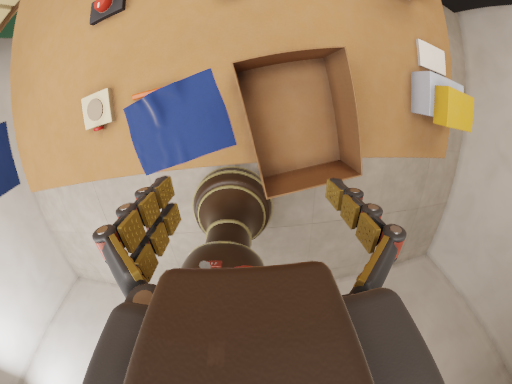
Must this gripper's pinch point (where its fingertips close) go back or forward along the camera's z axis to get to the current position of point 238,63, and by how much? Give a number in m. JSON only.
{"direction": "forward", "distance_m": 0.165}

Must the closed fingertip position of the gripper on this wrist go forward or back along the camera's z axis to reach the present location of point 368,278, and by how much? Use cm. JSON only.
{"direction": "back", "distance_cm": 10.2}

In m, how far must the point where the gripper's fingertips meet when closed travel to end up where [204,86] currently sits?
0.407

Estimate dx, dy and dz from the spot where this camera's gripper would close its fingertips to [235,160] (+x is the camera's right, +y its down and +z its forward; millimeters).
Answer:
(-51, -87, 368)

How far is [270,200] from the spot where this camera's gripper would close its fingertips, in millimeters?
1123

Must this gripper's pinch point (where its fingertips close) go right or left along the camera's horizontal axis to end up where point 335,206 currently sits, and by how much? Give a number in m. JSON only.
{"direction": "right", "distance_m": 0.068}

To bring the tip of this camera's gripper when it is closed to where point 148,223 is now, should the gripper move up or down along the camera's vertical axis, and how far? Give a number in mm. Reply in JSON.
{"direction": "down", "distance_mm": 20}

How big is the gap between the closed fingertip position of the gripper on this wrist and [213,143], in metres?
0.383

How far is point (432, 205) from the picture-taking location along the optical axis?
1.564 m

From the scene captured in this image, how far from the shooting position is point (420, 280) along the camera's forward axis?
5.135ft

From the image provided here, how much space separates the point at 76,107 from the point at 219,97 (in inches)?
19.51

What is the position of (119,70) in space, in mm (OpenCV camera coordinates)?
(-387, -345, 399)

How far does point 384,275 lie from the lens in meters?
0.072

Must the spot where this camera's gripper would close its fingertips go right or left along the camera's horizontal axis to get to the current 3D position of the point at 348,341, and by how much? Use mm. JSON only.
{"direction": "right", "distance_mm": 16}

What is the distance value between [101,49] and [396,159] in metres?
1.884

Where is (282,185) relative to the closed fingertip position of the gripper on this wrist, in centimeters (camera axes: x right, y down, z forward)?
(6.9, -1.7, 31.3)

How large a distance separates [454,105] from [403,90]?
0.177 metres

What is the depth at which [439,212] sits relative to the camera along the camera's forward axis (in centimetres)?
161.8

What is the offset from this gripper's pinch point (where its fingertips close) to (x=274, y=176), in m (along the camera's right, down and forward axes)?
(0.055, -0.043, 0.376)

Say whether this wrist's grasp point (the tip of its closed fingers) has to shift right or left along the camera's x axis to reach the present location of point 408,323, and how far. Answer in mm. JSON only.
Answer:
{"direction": "right", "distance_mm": 44}
